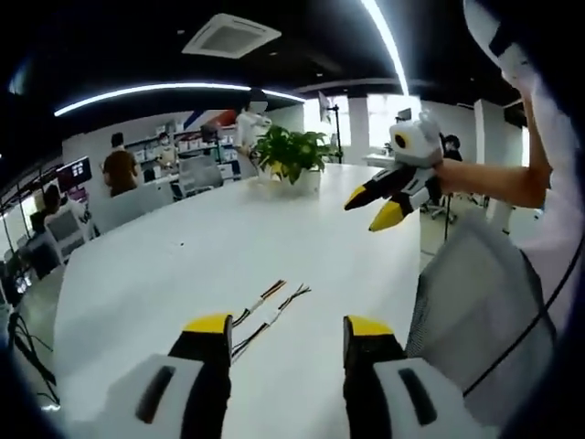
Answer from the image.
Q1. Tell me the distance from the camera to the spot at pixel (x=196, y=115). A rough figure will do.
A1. 449 centimeters

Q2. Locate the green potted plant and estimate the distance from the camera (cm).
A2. (x=292, y=155), 77 centimeters

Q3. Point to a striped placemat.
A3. Not in this picture

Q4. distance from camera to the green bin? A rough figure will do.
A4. Not in view

